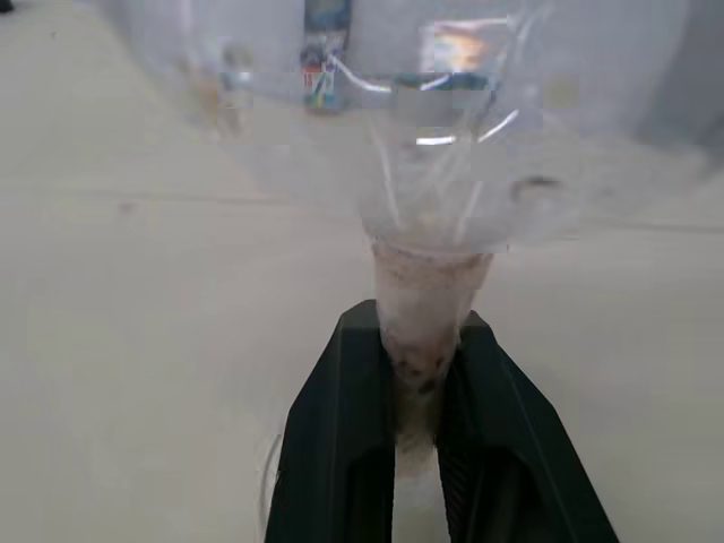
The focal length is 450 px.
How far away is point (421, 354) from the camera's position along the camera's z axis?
0.217 ft

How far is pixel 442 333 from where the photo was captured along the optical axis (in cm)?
6.5

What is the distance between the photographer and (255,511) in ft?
0.35

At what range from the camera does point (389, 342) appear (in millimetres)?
67

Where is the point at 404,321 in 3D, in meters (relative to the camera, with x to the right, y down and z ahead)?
(0.007, 0.007, 0.064)

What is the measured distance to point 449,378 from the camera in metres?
0.07

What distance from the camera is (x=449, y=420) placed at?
0.223 feet

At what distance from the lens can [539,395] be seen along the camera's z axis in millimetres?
65

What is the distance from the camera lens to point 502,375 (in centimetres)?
6.6

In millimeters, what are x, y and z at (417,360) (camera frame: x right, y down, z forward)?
(9, 13, 67)

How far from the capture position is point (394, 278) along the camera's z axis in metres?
0.06

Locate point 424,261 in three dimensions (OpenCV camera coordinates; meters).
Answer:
(0.009, -0.002, 0.059)
